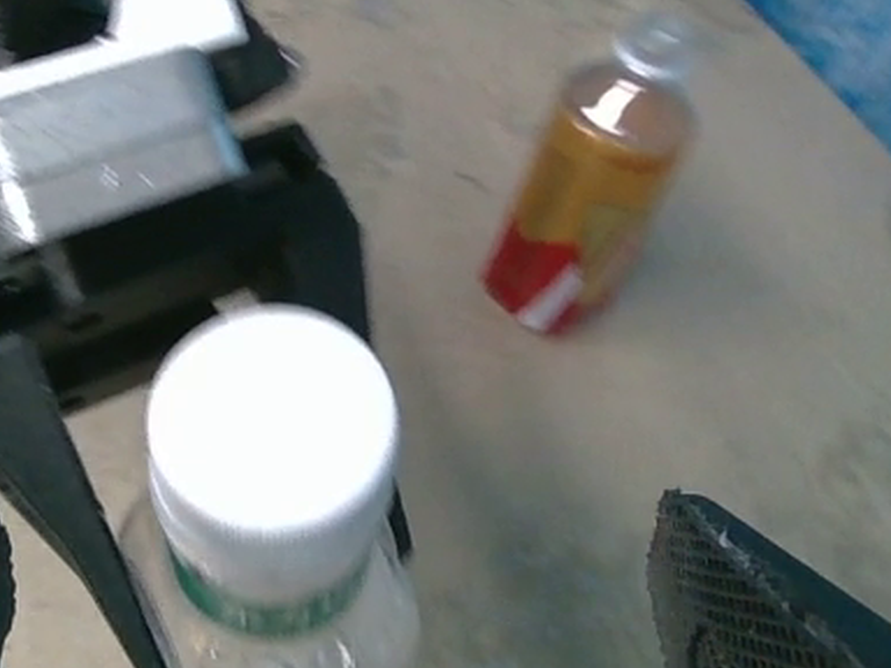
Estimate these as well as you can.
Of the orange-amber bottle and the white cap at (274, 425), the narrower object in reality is the white cap.
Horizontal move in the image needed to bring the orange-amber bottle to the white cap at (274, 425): left.
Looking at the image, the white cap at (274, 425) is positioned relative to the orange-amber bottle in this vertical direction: down.
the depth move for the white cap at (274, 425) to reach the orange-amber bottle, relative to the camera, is farther
